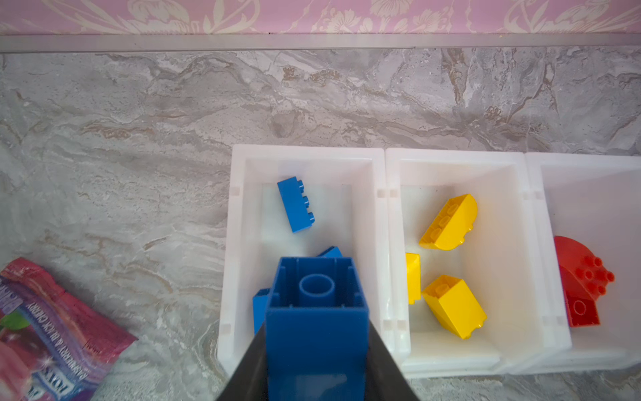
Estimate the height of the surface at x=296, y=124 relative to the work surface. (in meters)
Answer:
About 0.000 m
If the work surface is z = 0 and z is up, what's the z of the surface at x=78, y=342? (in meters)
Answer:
About 0.027 m
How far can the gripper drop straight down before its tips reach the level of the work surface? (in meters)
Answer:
About 0.143 m
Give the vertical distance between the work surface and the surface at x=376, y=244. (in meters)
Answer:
About 0.079 m
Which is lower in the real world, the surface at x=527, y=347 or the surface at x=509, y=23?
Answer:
The surface at x=509, y=23
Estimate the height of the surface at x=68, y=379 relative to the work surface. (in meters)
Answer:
About 0.029 m
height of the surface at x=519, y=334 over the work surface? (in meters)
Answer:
About 0.061 m
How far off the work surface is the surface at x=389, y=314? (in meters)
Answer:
About 0.079 m
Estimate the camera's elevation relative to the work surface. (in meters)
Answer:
About 0.246 m
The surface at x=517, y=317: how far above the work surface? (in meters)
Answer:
About 0.061 m
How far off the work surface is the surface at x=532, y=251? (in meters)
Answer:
About 0.079 m
